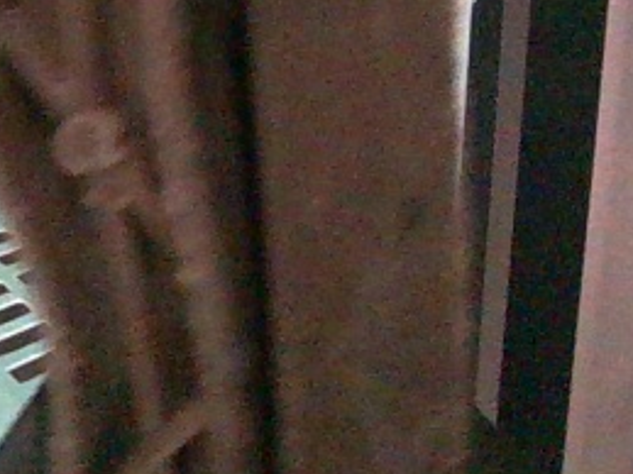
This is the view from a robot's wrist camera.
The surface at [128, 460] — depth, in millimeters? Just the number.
72

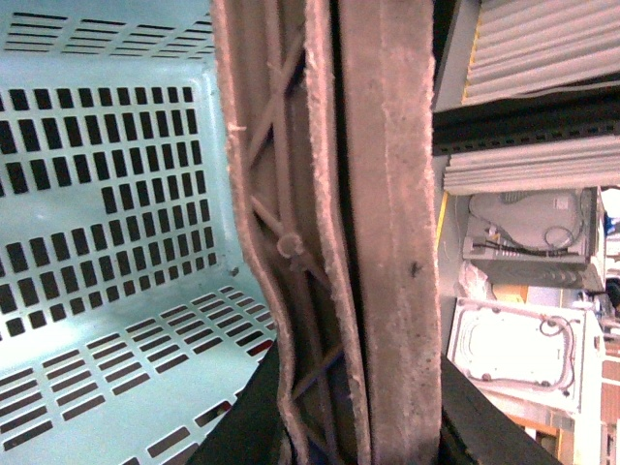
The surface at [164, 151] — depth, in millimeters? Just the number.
329

